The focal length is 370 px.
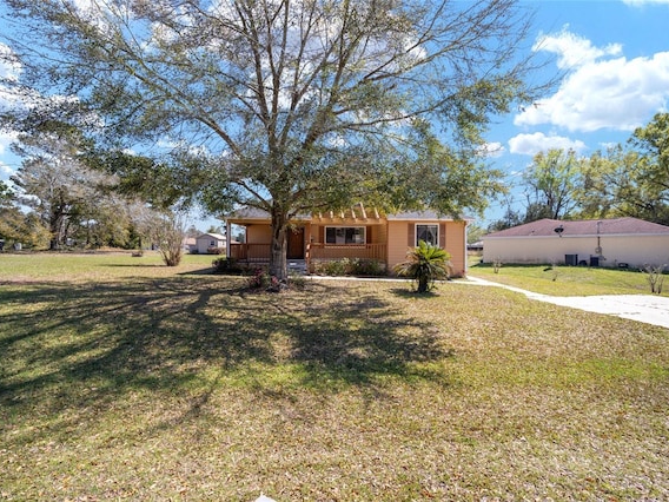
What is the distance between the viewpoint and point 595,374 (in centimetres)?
580

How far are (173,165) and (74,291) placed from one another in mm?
5078

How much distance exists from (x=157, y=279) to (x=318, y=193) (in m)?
8.55

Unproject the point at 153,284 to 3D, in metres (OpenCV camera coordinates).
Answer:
(-6.28, 1.17, 13.06)

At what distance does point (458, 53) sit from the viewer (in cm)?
971

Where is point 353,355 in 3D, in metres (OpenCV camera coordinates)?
(0.35, 1.85, 6.60)

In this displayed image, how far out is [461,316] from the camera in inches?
365

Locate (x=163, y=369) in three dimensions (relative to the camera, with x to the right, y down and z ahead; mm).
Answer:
(-2585, 1787, 5672)

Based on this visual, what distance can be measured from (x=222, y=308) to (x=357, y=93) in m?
6.17

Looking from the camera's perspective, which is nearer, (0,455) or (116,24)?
(0,455)

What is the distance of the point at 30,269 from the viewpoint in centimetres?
1610

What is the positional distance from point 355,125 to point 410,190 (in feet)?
7.86

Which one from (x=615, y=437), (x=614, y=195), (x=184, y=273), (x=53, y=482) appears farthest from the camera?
(x=614, y=195)

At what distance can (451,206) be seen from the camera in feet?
32.1

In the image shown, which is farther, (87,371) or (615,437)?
(87,371)

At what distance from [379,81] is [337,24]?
5.91 feet

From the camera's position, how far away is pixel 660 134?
38234 mm

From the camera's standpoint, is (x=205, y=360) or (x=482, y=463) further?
(x=205, y=360)

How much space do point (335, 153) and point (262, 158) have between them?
169cm

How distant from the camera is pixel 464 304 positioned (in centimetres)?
1067

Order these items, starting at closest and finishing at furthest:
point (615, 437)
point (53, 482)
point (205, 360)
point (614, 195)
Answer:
point (53, 482)
point (615, 437)
point (205, 360)
point (614, 195)

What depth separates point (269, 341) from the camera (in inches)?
286

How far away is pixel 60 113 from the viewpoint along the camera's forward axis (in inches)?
342
